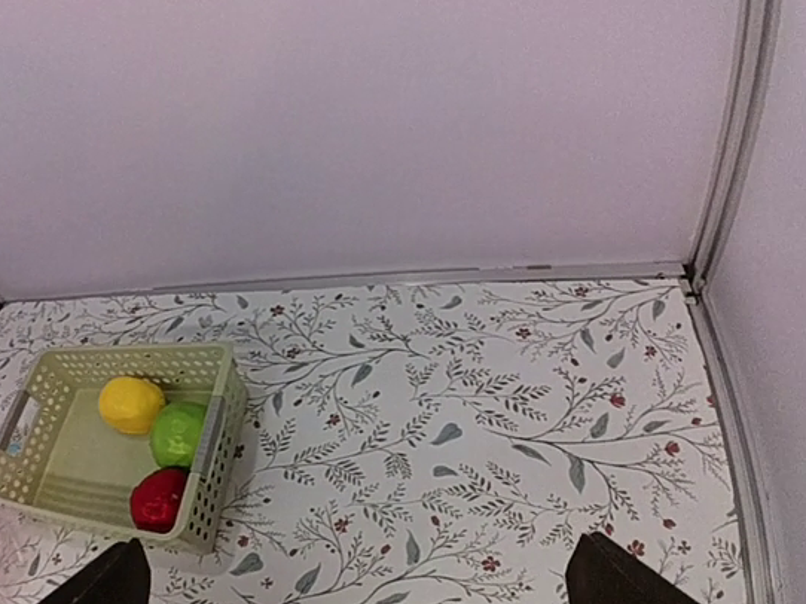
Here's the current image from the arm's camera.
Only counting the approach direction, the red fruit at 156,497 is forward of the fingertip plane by 23.9 cm.
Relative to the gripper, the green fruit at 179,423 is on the left.
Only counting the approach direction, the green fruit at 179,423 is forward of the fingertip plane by 30.9 cm.
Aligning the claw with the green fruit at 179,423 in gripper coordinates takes 16.4 cm left and 20.3 cm down.
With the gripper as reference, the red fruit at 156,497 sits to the left.
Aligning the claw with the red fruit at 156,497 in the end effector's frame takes 17.3 cm left and 23.5 cm down.
